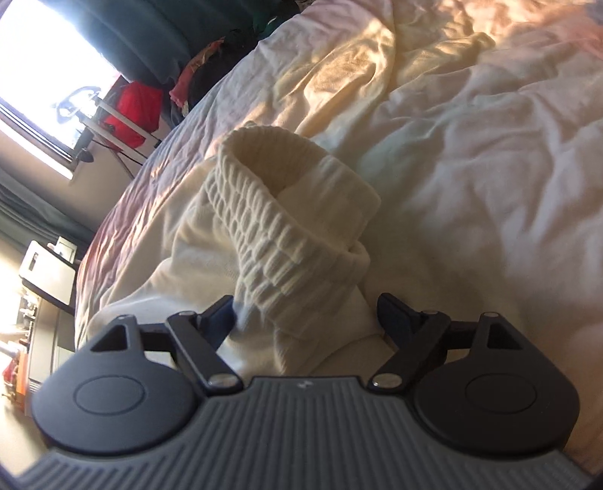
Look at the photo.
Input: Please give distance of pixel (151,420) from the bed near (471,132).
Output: 237 millimetres.
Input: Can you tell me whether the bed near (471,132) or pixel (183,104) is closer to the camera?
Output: The bed near (471,132).
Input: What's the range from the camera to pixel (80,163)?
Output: 1330 millimetres.
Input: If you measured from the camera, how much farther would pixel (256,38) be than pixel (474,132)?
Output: 790 millimetres.
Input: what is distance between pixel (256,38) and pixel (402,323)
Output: 1253 millimetres.
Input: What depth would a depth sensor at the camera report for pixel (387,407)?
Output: 49 millimetres.
